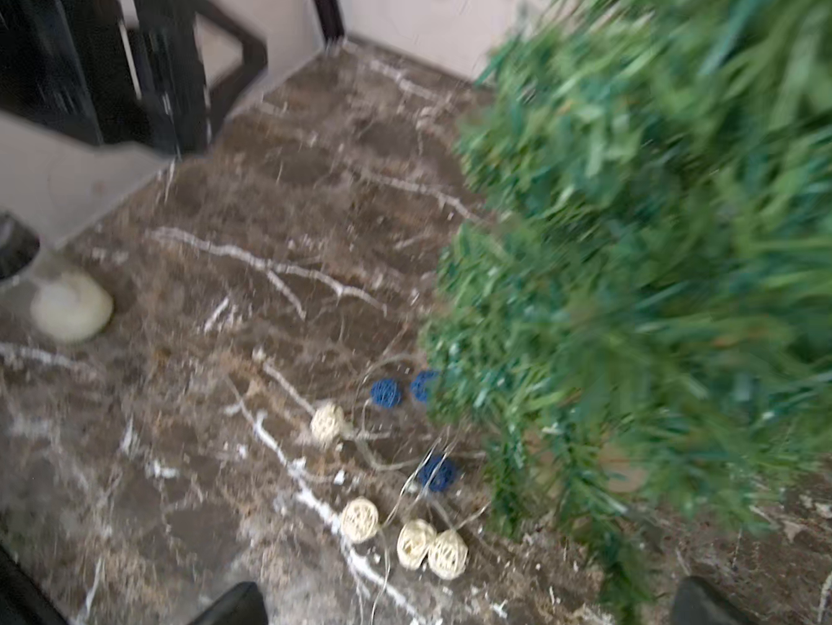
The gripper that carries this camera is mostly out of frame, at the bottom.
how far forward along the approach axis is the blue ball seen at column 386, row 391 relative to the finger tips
About 27.9 cm

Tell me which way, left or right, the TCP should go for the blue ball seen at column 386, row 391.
Left

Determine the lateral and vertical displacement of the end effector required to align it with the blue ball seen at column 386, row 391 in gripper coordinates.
8.1 cm left, 10.9 cm down

